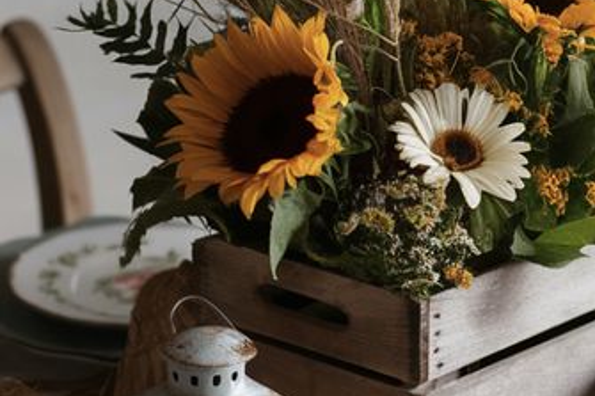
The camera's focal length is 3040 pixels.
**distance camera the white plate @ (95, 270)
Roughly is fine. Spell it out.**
two hundred sixteen centimetres

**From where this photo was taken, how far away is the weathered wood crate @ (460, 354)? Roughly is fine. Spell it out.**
one hundred seventy-six centimetres

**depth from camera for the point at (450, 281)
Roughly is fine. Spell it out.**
one hundred seventy-six centimetres

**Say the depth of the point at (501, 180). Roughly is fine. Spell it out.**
one hundred seventy-one centimetres

